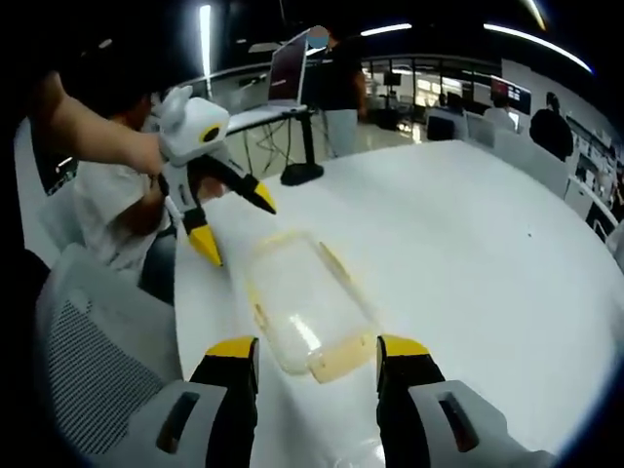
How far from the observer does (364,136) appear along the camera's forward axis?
3.202m

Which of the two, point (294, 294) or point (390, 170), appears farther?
point (390, 170)

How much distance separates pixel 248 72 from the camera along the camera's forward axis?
10.888ft

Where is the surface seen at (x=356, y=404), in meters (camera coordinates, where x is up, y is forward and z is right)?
(-0.141, 0.132, 0.035)

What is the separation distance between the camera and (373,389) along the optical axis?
140mm

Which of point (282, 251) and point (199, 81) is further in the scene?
point (199, 81)

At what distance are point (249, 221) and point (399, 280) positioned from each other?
256 millimetres

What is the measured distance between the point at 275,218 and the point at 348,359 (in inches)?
9.81

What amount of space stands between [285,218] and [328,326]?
0.200 meters

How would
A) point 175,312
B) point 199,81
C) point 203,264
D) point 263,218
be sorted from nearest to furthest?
point 175,312
point 203,264
point 263,218
point 199,81

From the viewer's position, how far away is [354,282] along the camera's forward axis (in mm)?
233

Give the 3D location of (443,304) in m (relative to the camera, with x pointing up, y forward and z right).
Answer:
(-0.074, 0.192, 0.145)

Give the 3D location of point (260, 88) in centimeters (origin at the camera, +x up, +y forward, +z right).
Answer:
(341.3, 364.3, -121.9)

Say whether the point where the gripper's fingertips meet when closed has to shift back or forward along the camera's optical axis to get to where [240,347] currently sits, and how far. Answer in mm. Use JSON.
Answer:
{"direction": "back", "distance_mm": 42}

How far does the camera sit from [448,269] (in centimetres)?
22.7

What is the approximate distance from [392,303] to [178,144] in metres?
0.283

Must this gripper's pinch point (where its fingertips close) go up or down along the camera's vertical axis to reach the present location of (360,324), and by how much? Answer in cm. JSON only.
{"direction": "down", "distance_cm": 3.0}

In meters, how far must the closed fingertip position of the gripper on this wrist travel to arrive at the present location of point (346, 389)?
0.079

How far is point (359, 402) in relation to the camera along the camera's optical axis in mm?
133

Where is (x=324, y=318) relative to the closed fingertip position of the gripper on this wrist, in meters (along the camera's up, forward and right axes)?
(-0.026, 0.073, -0.002)

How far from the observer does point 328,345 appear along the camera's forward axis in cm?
17.8

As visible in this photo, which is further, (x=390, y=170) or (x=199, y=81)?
(x=199, y=81)

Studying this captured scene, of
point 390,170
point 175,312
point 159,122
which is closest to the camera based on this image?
point 159,122

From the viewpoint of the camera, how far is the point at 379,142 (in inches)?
115.72

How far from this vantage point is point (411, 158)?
52.9 centimetres

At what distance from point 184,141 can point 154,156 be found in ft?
0.193

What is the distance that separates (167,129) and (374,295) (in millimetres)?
289
